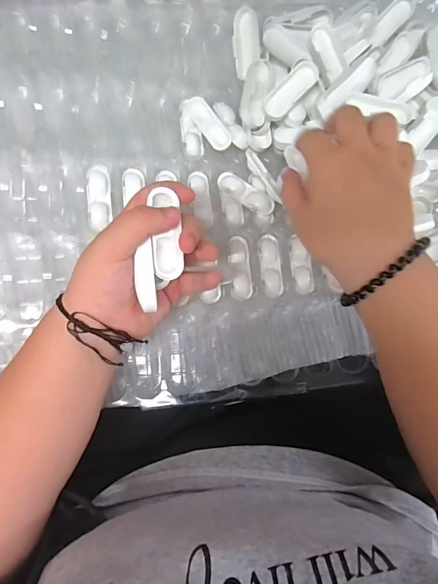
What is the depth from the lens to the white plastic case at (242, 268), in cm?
36.7
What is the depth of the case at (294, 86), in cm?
36.1
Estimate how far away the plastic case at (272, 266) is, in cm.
37.2
